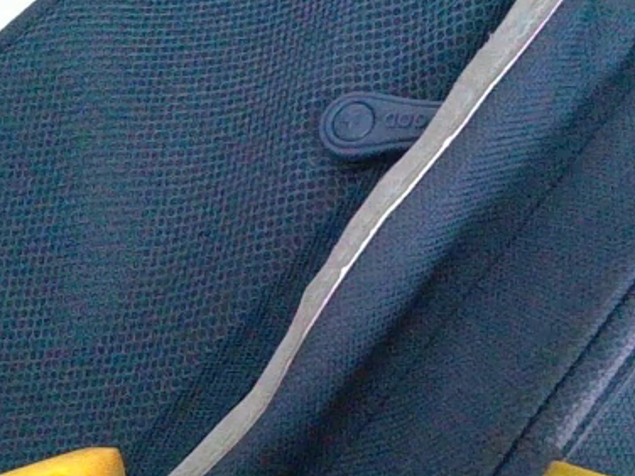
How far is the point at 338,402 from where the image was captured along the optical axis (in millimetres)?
107

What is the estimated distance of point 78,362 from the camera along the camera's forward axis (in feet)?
0.403

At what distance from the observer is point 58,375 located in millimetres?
122

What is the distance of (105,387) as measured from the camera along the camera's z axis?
121 mm

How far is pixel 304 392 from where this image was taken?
0.106 metres

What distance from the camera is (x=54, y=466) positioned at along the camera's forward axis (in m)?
0.083

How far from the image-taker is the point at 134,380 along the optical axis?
121 mm

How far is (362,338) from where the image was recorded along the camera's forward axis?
106mm
